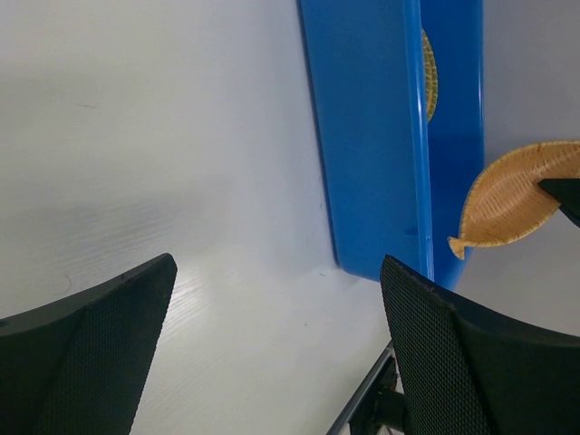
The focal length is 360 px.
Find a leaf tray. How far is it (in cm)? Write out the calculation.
Position in the image: (511, 195)
Edges: (491, 164), (538, 226)
Apparent size = √((538 − 491)² + (226 − 164)²) = 78 px
Real size ≈ 10.5 cm
Depth = focal length × real size ÷ apparent size = 360 × 10.5 ÷ 78 = 48.5 cm
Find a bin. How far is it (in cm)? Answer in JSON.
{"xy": [372, 136], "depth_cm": 40.3}
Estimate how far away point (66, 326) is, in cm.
7.7
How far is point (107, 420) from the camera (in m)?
0.094
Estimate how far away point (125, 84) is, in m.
0.260
